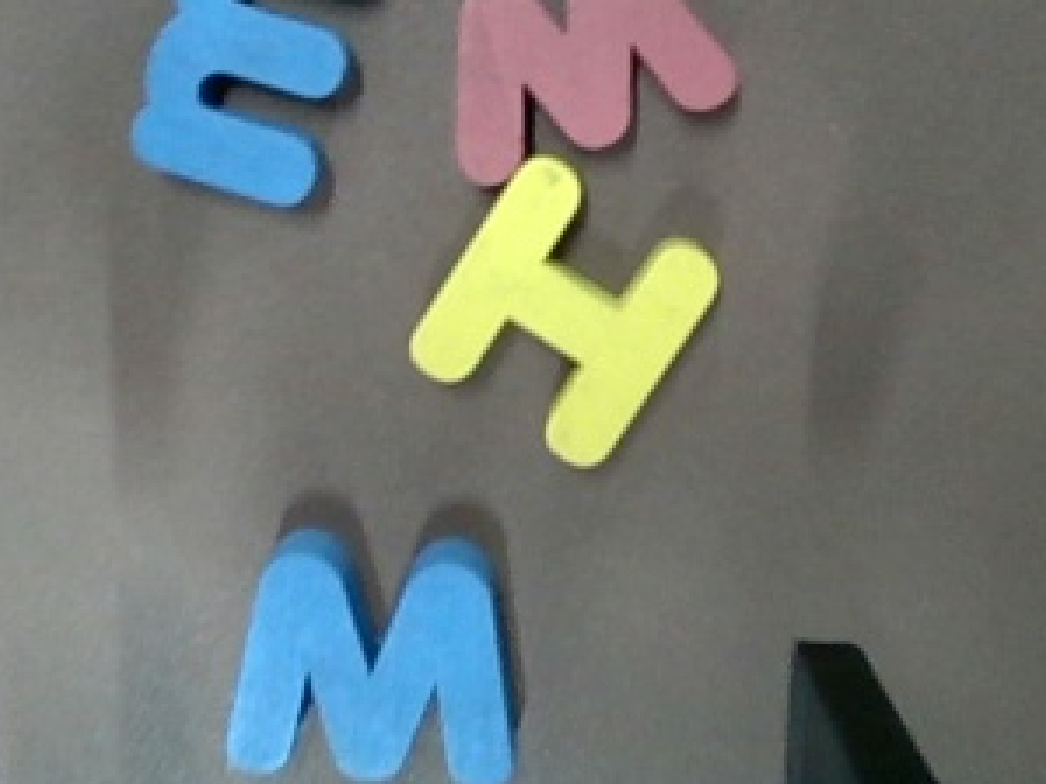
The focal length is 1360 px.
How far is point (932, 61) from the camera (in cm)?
17.1
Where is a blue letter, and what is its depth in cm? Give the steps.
Position in the image: (313, 652)
Edge pixels: (245, 649), (507, 667)
Apparent size = √((507 - 245)² + (667 - 649)²) = 263 px
True size ≈ 3.5 cm
Distance from the camera = focal length × true size / apparent size = 1360 × 3.5 / 263 = 18.1 cm
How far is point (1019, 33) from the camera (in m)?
0.170
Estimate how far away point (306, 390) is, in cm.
18.1
